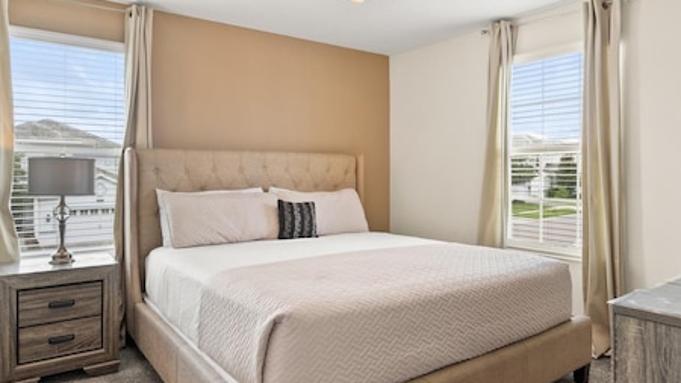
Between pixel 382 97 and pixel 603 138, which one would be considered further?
pixel 382 97

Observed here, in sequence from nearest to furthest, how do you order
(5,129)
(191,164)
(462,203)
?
(5,129)
(191,164)
(462,203)

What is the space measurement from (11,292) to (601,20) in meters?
4.10

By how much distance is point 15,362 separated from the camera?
2.65 meters

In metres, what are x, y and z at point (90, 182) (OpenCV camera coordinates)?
(-1.56, -0.06, 2.91)

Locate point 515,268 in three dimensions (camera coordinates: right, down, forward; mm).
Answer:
(900, 396, 2435)

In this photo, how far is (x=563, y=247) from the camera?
3666 millimetres

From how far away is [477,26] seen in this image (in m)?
4.03

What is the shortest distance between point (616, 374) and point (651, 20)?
2881mm

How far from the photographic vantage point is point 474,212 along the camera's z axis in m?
4.21

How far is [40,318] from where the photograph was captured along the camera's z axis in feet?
8.95

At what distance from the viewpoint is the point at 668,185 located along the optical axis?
306 centimetres

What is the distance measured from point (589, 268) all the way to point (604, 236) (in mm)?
252

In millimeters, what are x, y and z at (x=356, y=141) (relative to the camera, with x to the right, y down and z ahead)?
(163, -519, 4845)

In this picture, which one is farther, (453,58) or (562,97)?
(453,58)

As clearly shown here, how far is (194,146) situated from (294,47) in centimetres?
134

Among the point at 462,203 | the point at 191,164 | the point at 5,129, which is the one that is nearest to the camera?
the point at 5,129

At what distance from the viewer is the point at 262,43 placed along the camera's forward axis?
4.14 meters

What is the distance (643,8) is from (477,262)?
2.13 m

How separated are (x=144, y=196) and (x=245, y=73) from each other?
138 cm

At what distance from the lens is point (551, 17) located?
11.9ft

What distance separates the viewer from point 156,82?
3.60 m

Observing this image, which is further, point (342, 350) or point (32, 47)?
point (32, 47)
